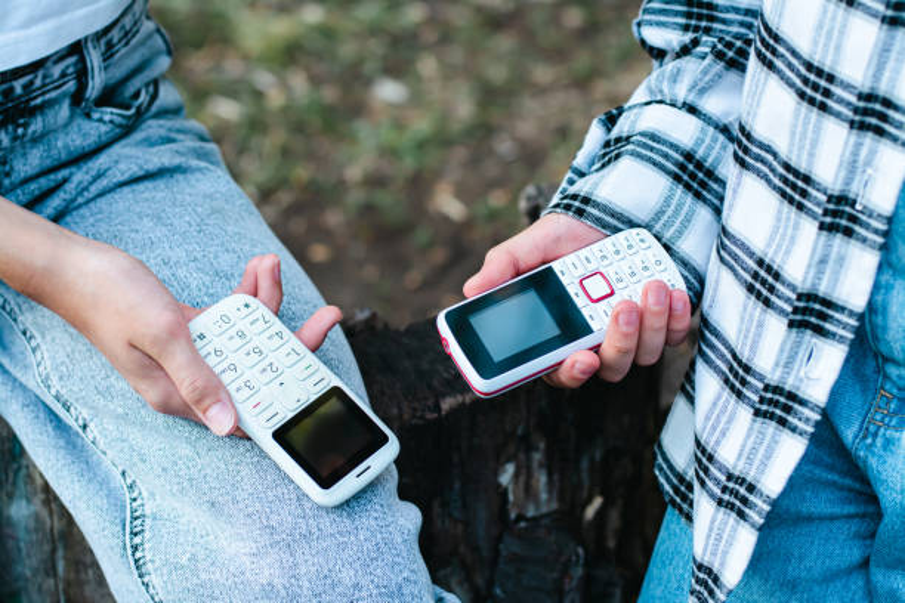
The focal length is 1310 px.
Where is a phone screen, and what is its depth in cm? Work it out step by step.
Location: (516, 322)
Edge pixels: (457, 342), (575, 305)
Size in the image = sqrt((575 - 457)^2 + (342 - 305)^2) = 124 px
Physical size ≈ 6.1 cm
Depth = focal length * physical size / size in the image = 1310 * 6.1 / 124 = 64.4 cm
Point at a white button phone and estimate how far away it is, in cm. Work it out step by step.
Location: (549, 311)
Edge pixels: (454, 361), (664, 251)
Size in the image = sqrt((664 - 454)^2 + (361 - 251)^2) = 237 px
Physical size ≈ 11.7 cm
Depth = focal length * physical size / size in the image = 1310 * 11.7 / 237 = 64.7 cm
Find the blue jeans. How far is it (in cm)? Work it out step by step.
Location: (831, 482)
Edge pixels: (766, 600), (902, 192)
Size in the image = sqrt((902 - 766)^2 + (600 - 192)^2) = 430 px
Physical size ≈ 20.0 cm
Depth = focal length * physical size / size in the image = 1310 * 20.0 / 430 = 60.9 cm
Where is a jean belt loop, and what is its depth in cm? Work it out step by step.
Location: (92, 70)
Edge pixels: (89, 108), (92, 34)
Size in the image = sqrt((92 - 89)^2 + (108 - 34)^2) = 74 px
Physical size ≈ 3.7 cm
Depth = focal length * physical size / size in the image = 1310 * 3.7 / 74 = 65.5 cm
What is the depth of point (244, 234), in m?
0.688
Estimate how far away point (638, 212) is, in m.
0.654
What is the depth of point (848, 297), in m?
0.564
